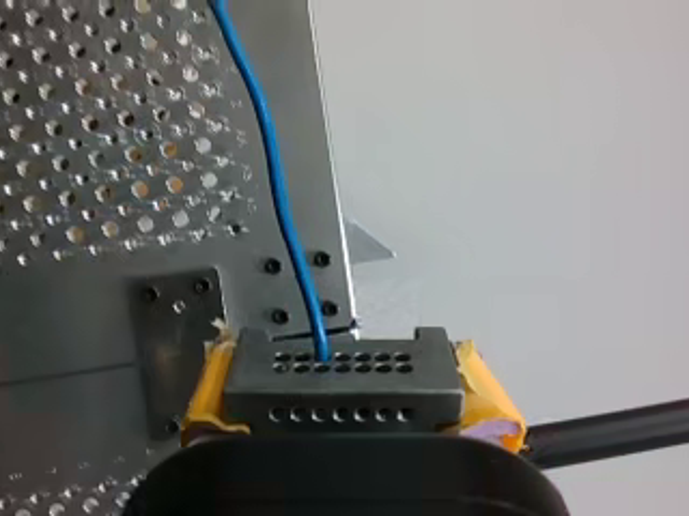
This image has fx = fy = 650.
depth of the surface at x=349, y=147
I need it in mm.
407
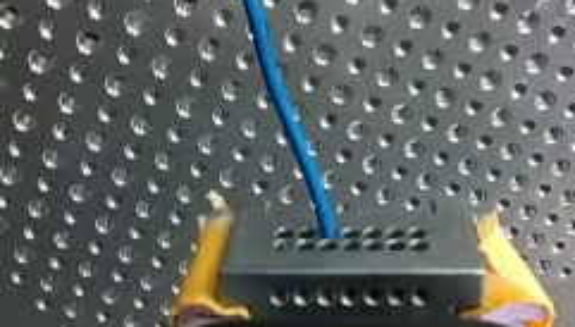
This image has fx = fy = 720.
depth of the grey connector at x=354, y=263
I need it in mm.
111
